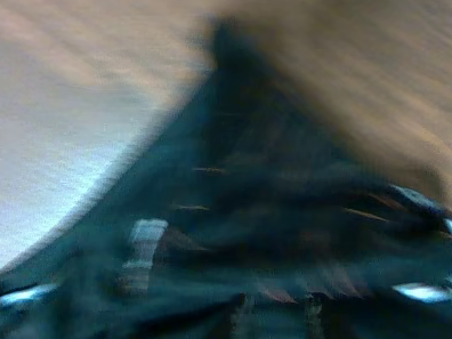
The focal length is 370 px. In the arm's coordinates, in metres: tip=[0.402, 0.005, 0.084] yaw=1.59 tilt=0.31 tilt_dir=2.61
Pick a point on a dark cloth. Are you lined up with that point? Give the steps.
Dark cloth: pixel (255, 245)
Going straight down, the gripper lands at: (247, 215)
Gap right in the picture ≈ 0.004 m
Gap up in the picture ≈ -0.015 m
Picture right, in the arm's axes = (cos(yaw), sin(yaw)) = (cos(1.59), sin(1.59)) = (-0.019, 1.000)
Picture up, in the arm's axes = (-sin(yaw), cos(yaw)) = (-1.000, -0.019)
Move = gap right * picture right + gap up * picture up = 0.004 * (-0.019, 1.000) + (-0.015) * (-1.000, -0.019) = (0.015, 0.004) m
Goal = tip + move = (0.402, 0.005) + (0.015, 0.004) = (0.417, 0.009) m
Length of the move = sqrt(0.015^2 + 0.004^2) = 0.016 m
Lined up (within 0.02 m)? 0.016 < 0.02, so yes
